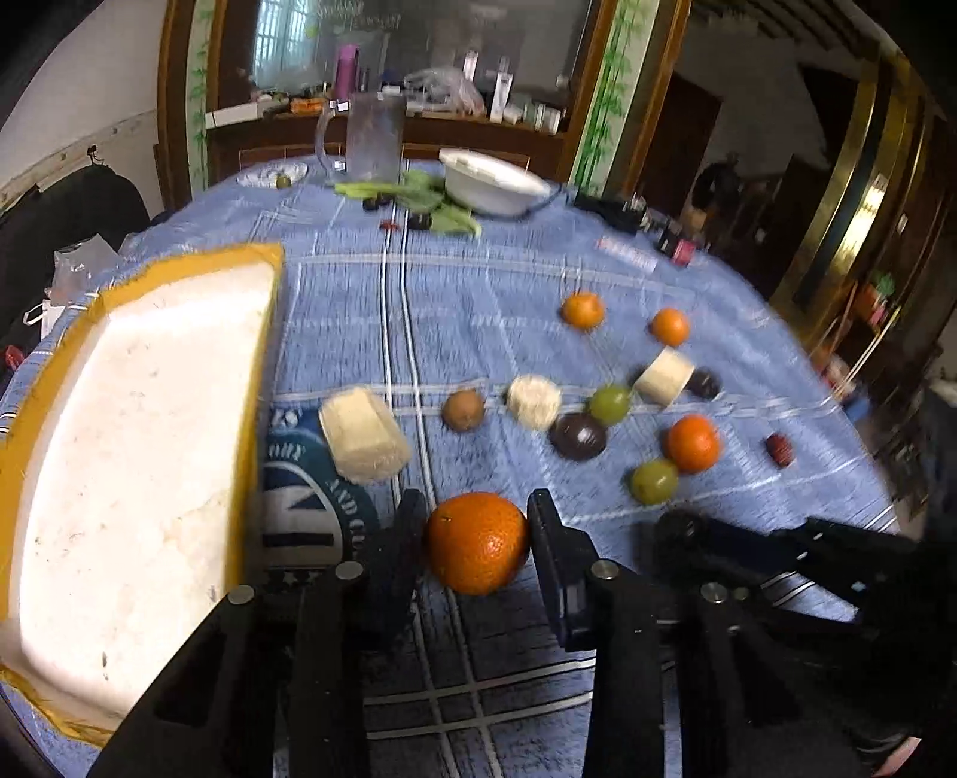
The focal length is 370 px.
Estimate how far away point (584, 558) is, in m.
0.08
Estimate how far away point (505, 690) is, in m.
0.11
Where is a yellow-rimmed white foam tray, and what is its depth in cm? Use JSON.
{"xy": [174, 533], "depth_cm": 11.8}
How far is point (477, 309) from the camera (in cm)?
27.0
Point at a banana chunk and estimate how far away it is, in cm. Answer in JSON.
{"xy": [363, 435], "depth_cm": 14.6}
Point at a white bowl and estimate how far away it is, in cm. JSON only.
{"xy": [479, 182], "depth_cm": 36.6}
